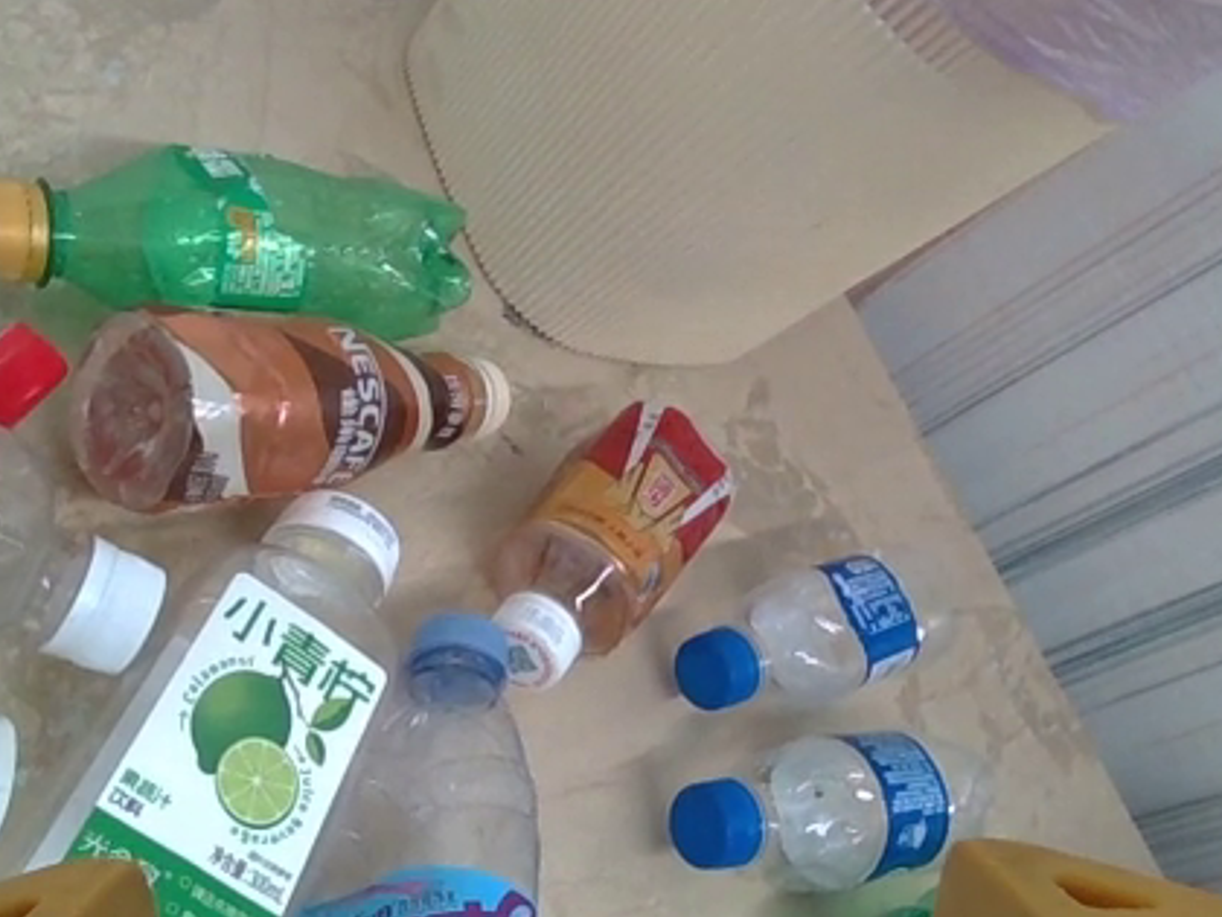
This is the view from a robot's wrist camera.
### To get the green bottle near [263, 231] out of the picture by the shortest sideways route, do I slide it right or left?
left

### After a horizontal flip of the picture, would the lime-label bottle near [234, 769] sit further to the left or right than the small orange bottle near [612, 525]?
right

### Moving a pointer rightward across the image, is the brown bottle near [251, 411] reached after the small orange bottle near [612, 525]?
no

### If a horizontal line swept up the image from its bottom edge, which would it touch first, the green bottle near [263, 231] or the Gante bottle near [408, 912]?
the Gante bottle

### A vertical line starts at the photo's centre and slides sideways. To reach a side edge without ever crossing the lime-label bottle near [234, 769], which way should it slide, left or right?
right

